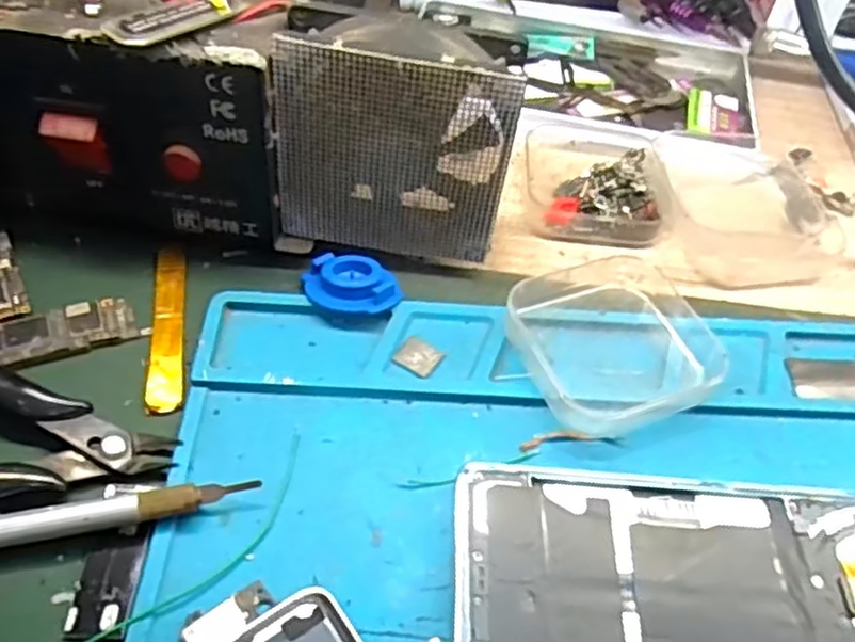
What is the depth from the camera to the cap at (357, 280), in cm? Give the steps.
Edges: (302, 284), (402, 290)
Actual size parallel to the image plane ~ 3.7 cm
Size in the image = sqrt((402 - 302)**2 + (290 - 284)**2) = 100 px
Focal length ~ 750 px
Distance = focal length * actual size / size in the image = 750 * 3.7 / 100 = 27.8 cm
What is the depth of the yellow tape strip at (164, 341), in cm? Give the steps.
Edges: (174, 247), (161, 415)
Actual size parallel to the image plane ~ 5.9 cm
Size in the image = sqrt((174 - 161)**2 + (415 - 247)**2) = 169 px
Distance = focal length * actual size / size in the image = 750 * 5.9 / 169 = 26.2 cm
